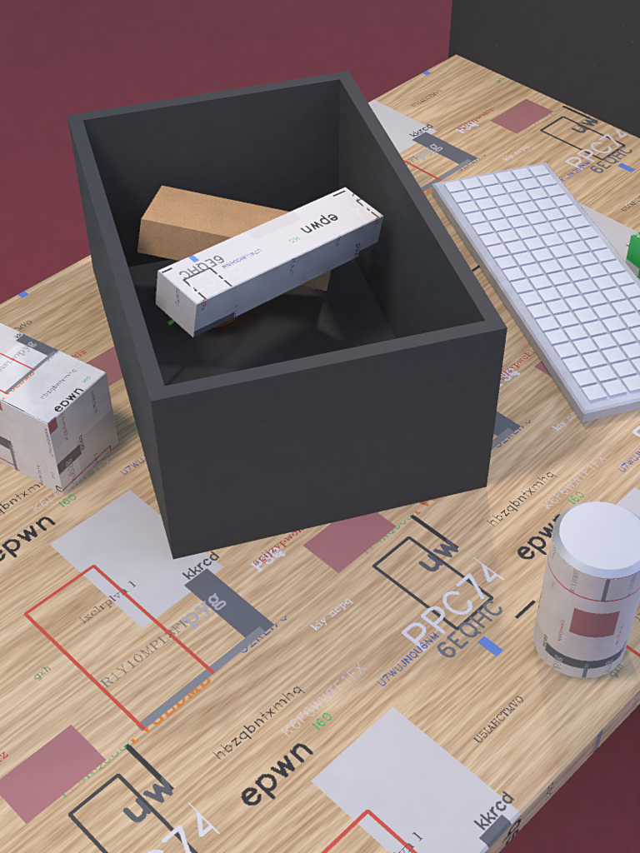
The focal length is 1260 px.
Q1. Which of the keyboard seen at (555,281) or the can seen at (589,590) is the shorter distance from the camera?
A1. can

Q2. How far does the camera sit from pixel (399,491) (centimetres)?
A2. 99.5

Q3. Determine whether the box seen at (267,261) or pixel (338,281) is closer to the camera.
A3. box seen at (267,261)

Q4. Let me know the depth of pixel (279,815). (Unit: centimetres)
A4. 82.1

